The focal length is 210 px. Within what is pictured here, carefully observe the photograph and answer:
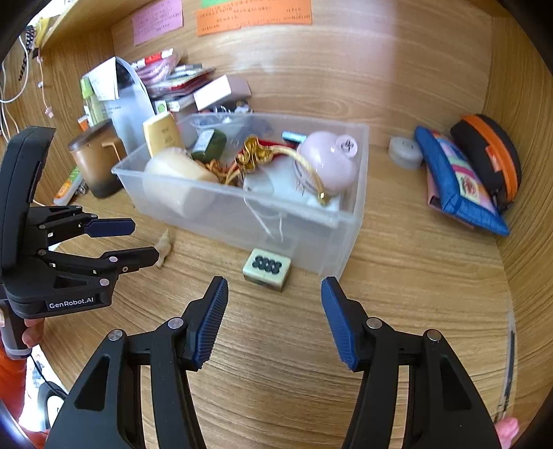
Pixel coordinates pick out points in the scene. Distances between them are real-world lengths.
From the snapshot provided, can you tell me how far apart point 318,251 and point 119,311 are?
18.6 cm

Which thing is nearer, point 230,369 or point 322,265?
point 230,369

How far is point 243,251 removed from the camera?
0.195 meters

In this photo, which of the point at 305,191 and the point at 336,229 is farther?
the point at 305,191

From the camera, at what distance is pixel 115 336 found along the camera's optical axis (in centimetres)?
5.5

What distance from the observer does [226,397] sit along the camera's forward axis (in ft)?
0.361

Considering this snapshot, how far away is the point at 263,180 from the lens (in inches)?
7.77

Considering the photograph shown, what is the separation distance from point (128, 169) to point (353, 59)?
354 mm

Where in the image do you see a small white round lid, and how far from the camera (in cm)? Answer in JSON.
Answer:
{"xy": [404, 152], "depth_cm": 27.0}

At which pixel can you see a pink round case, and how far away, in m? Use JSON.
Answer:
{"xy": [328, 162], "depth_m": 0.169}

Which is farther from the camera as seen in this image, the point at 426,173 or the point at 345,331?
the point at 426,173

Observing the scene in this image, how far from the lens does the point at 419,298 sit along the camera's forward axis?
0.489 feet

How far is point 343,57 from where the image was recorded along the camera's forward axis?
0.238 metres

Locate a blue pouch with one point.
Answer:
(460, 187)

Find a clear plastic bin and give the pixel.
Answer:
[346,221]

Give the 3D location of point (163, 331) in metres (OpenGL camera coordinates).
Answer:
(-0.040, -0.037, -0.064)

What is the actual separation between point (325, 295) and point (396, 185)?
8.81 inches

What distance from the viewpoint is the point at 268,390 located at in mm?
114

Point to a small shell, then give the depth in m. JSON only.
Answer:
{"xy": [165, 245], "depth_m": 0.189}

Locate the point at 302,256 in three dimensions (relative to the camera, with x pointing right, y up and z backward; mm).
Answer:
(23, -21, -161)

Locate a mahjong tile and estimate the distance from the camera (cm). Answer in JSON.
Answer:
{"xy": [266, 268], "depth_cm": 16.4}

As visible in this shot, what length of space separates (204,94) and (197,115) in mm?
46

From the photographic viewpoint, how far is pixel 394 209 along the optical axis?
0.734ft
